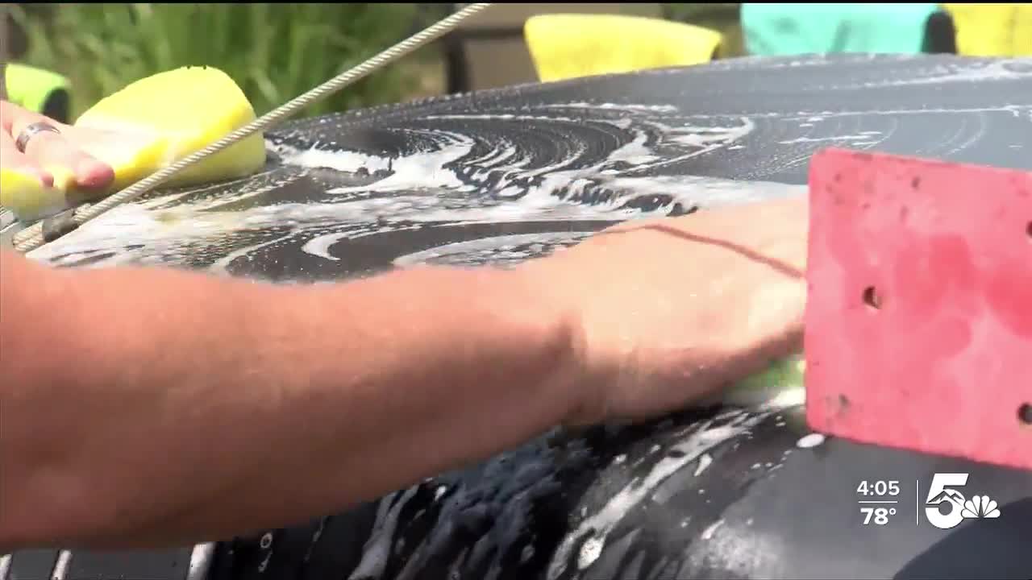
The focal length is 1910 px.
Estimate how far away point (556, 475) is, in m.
0.67
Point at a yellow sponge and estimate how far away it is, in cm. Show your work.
Location: (612, 43)
Endpoints: (527, 46), (719, 43)
Span in the image = √((719 − 527)² + (46 − 43)²) = 192 px
True span ≈ 17.0 cm
Depth = focal length × true span / span in the image = 1910 × 17.0 / 192 = 169.1 cm
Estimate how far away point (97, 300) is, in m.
0.58
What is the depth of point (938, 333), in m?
0.58
